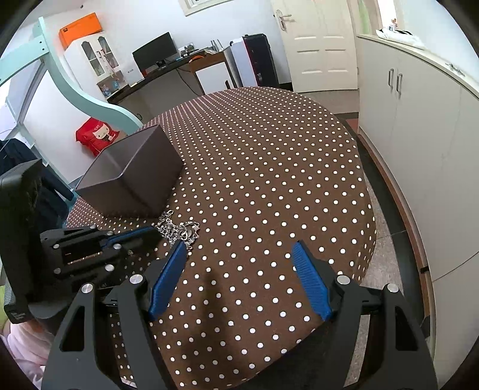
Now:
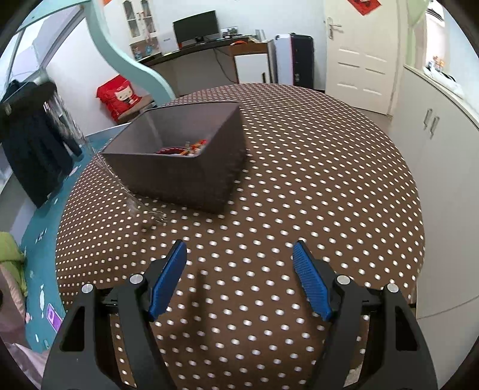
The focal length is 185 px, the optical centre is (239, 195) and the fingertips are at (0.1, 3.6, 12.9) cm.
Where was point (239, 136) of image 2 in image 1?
[170, 151]
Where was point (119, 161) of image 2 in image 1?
[88, 193]
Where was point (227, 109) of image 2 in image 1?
[148, 134]
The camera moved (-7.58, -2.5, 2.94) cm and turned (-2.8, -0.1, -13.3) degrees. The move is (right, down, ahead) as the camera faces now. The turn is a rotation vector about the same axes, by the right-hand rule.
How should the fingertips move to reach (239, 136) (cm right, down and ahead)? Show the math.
Same point in image 1: (170, 151)
Lens distortion: too large to triangulate
Depth by eye: about 18.0 cm
Right of the camera: about 0.0 cm
Down from the camera: about -6.0 cm
From the fingertips = (right, down, depth) - fingertips = (0.0, -6.0, 18.0) - (0.1, 3.6, 12.9) = (-0.1, -9.6, 5.1) cm
If I closed now, would that point be between the fingertips? no
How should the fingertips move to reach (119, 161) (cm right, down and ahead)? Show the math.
Same point in image 1: (88, 193)
Lens distortion: too large to triangulate
Depth by eye: about 15.8 cm
Right of the camera: about -12.3 cm
Down from the camera: about -3.5 cm
From the fingertips = (right, down, depth) - fingertips = (-12.3, -3.5, 15.8) - (0.1, 3.6, 12.9) = (-12.4, -7.1, 2.9) cm
If I closed now, would that point be between the fingertips? no
